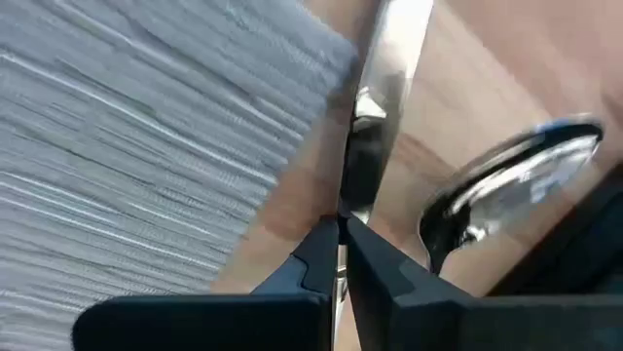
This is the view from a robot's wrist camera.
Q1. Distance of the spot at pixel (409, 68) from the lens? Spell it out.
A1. Nine centimetres.

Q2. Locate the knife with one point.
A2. (375, 116)

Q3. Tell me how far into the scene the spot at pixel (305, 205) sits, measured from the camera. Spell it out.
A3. Eleven centimetres.

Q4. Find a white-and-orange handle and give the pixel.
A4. No white-and-orange handle in this image.

